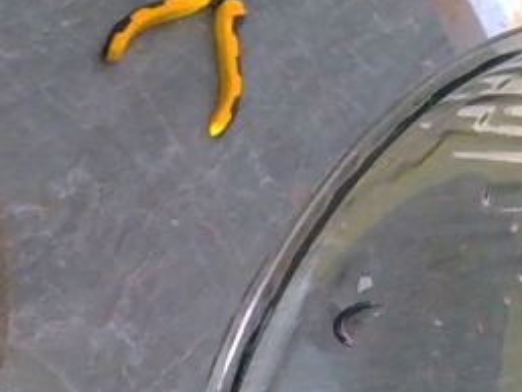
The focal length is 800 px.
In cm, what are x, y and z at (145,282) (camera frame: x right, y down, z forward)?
(-6.4, 4.8, 43.3)

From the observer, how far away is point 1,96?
0.433 metres

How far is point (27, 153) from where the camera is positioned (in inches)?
16.82

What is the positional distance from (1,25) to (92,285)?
15.7 cm

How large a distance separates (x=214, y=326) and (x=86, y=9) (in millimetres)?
203

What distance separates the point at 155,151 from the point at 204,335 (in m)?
0.112

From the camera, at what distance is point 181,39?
0.513 meters

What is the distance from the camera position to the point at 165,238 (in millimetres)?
450

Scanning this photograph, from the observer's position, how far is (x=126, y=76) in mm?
481

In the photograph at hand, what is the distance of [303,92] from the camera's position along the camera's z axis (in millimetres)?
550

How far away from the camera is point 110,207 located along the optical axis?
1.444ft

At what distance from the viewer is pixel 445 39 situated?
2.134ft

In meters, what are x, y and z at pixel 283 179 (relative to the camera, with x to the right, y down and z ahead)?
(0.013, -0.009, 0.512)

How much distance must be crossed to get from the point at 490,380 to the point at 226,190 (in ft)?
1.154

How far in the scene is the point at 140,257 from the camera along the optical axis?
43.8 cm

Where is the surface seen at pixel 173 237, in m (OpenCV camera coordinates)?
(-0.050, 0.023, 0.454)

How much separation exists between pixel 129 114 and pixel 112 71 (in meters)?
0.028
